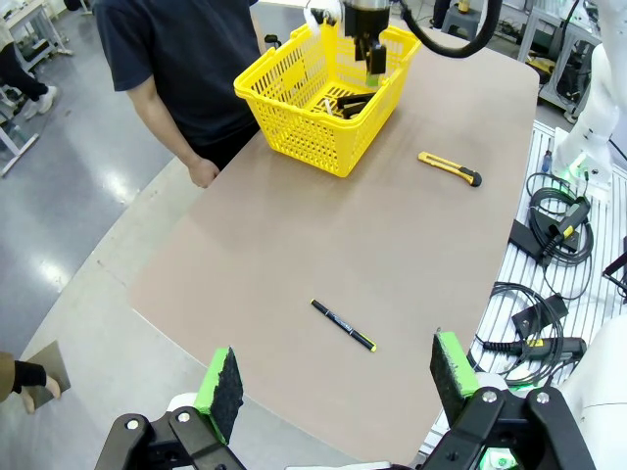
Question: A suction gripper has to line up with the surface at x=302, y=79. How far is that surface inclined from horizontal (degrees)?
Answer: 83 degrees

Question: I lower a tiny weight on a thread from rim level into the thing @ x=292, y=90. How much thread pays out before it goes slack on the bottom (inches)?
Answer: 7 inches

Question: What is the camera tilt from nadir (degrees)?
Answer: 30 degrees

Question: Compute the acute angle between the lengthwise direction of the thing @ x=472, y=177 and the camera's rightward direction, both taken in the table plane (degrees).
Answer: 34 degrees

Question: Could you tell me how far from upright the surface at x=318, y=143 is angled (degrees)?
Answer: 8 degrees

